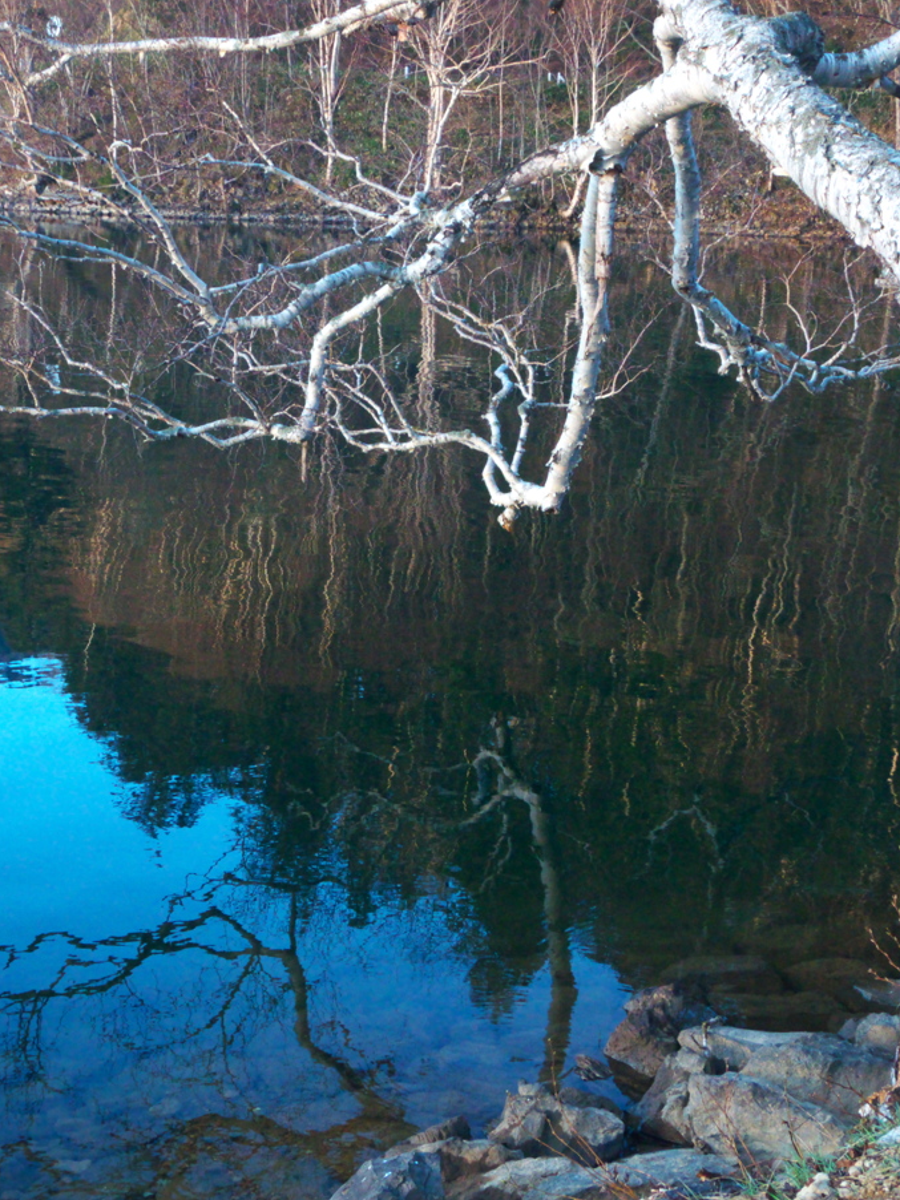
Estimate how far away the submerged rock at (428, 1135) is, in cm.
465.4
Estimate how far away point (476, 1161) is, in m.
4.320
